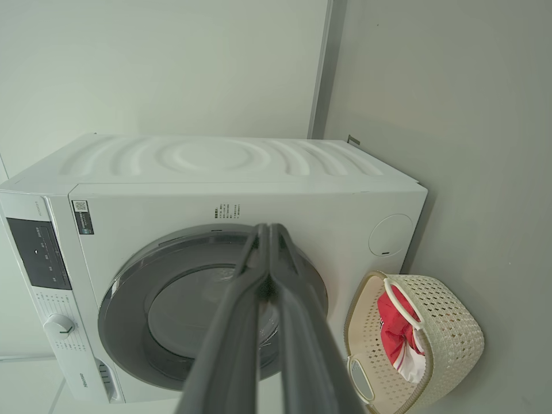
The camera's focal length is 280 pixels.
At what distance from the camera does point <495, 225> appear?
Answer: around 51.0 cm
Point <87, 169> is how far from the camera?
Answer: around 54.2 cm
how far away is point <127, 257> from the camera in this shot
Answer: around 50.7 cm
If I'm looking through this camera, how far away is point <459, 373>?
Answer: around 48.3 cm
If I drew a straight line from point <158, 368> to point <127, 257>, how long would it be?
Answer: around 30.2 cm
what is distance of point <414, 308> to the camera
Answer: around 53.2 cm
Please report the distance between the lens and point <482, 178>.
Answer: around 53.9 cm
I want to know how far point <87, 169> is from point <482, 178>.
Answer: around 75.9 cm
